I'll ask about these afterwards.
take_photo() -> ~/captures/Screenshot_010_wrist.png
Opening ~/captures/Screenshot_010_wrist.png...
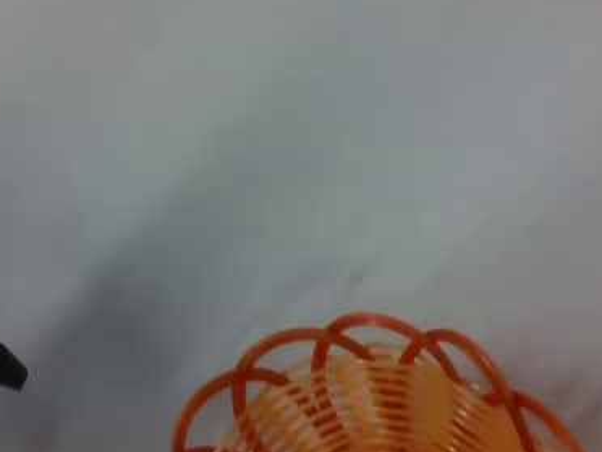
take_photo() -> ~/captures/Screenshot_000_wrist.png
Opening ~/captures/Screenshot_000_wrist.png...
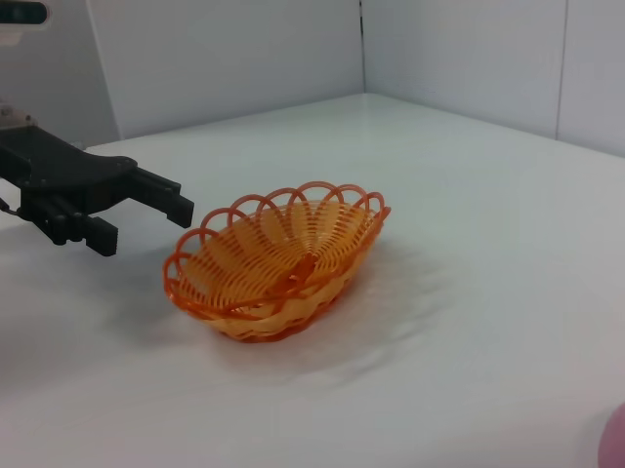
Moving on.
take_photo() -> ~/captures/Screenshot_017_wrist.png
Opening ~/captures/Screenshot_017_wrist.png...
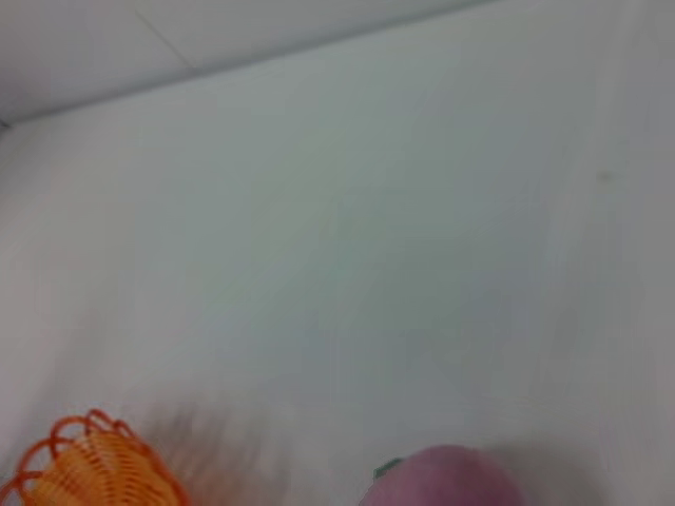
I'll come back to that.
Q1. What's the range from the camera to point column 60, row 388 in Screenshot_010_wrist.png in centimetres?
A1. 36.4 cm.

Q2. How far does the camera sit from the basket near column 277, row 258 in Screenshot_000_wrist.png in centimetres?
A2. The depth is 39.9 cm.

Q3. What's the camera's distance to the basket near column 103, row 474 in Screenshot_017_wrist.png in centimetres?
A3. Looks like 36.2 cm.

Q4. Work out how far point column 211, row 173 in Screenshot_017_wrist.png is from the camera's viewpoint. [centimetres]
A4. 48.9 cm from the camera.

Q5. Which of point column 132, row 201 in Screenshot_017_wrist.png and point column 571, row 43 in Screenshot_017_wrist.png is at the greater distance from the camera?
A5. Point column 132, row 201 in Screenshot_017_wrist.png.

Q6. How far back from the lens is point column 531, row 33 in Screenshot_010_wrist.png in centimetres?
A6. I'd say 33.6 cm.

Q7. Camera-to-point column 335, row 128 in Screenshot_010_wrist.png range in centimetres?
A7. The camera is 35.8 cm from point column 335, row 128 in Screenshot_010_wrist.png.

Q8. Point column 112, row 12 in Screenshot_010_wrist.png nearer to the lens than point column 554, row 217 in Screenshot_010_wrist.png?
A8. no

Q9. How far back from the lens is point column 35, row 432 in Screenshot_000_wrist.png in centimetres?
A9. The camera is 29.5 cm from point column 35, row 432 in Screenshot_000_wrist.png.

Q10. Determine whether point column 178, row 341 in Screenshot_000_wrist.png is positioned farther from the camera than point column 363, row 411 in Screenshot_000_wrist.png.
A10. yes

